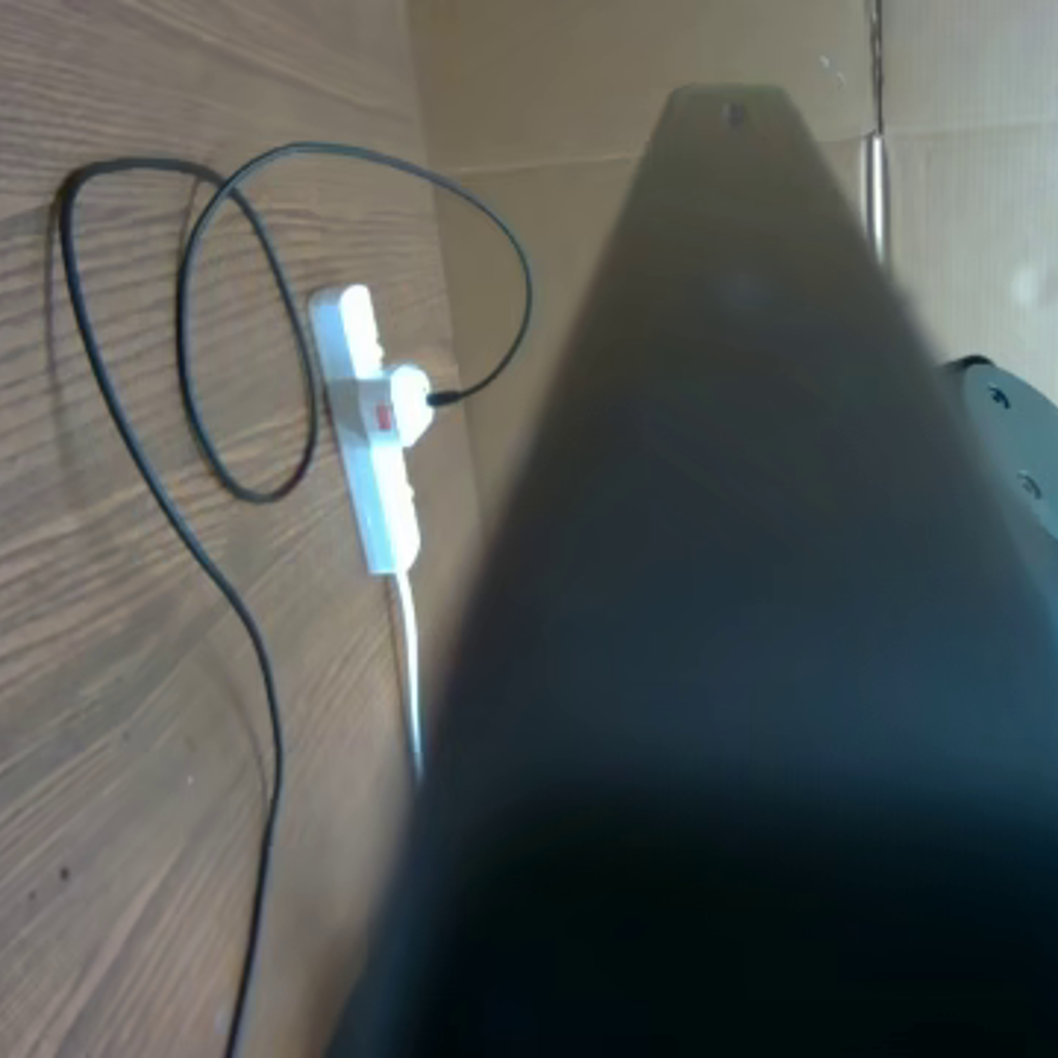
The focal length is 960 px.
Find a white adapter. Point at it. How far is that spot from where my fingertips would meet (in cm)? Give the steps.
Where the fingertips would meet: pixel (642, 869), depth ~ 9.5 cm
White adapter: pixel (377, 398), depth ~ 64.4 cm
Forward = object depth - fingertip depth = 64.4 - 9.5 = 54.9 cm
Right of the fingertips ~ -18.4 cm
Down from the fingertips ~ -12.3 cm
Total distance = sqrt(forward**2 + right**2 + down**2) = sqrt(54.9**2 + (-18.4)**2 + (-12.3)**2) = 59.2 cm
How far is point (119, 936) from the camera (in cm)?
38.9
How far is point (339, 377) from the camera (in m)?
0.640
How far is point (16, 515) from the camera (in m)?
0.350
